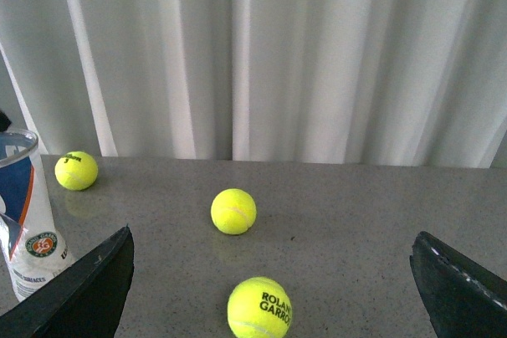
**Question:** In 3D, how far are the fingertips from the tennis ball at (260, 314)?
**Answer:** Approx. 26.2 cm

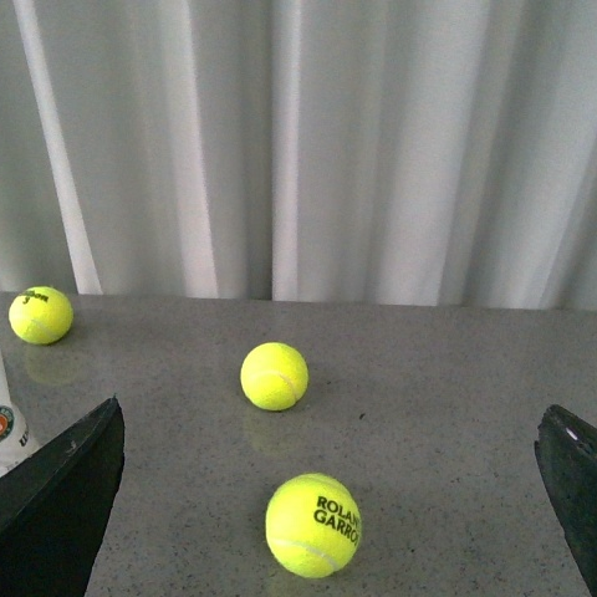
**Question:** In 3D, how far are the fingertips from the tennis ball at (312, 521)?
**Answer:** Approx. 26.3 cm

